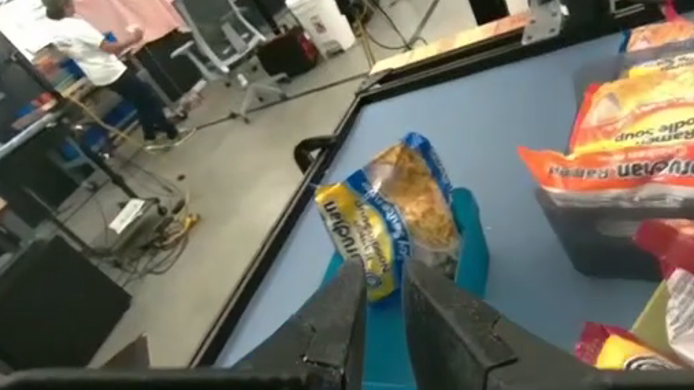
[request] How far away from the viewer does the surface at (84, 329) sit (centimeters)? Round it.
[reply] 229 cm, roughly.
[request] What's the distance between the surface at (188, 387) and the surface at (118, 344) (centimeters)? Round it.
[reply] Just about 264 cm.
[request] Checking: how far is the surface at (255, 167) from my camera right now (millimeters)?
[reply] Around 3117 mm.
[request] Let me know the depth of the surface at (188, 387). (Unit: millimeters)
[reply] Estimated at 35 mm.
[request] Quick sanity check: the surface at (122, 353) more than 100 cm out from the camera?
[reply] yes
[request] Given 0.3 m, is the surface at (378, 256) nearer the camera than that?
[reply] no
